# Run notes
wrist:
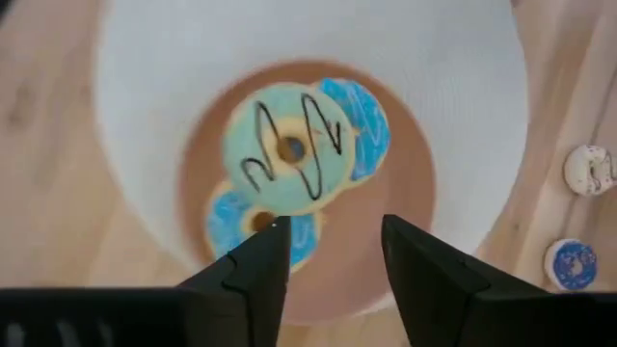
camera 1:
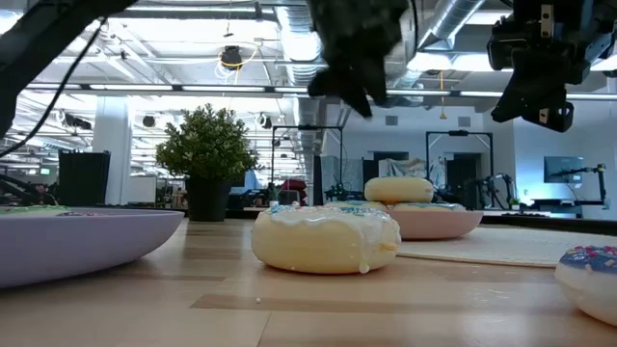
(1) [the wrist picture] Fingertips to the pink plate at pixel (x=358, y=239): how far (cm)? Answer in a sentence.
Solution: Measured at the fingertips, my distance to the pink plate at pixel (x=358, y=239) is 14.8 cm.
